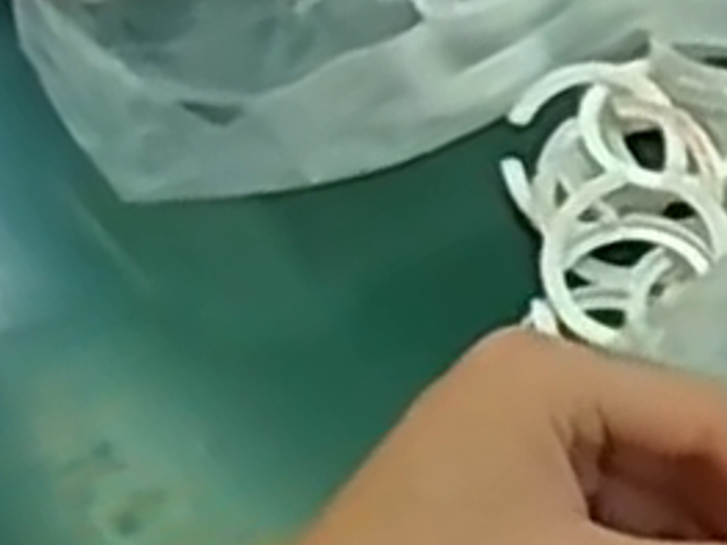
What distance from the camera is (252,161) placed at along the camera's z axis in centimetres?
52.6

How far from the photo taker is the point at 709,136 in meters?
0.539

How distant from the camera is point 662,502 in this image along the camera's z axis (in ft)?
1.355

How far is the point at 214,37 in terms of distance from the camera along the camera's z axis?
60.2 cm

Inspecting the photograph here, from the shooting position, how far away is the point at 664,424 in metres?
0.390

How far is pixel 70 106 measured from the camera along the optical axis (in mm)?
550

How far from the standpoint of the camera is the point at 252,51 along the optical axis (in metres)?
0.605

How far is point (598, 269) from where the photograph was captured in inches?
20.46
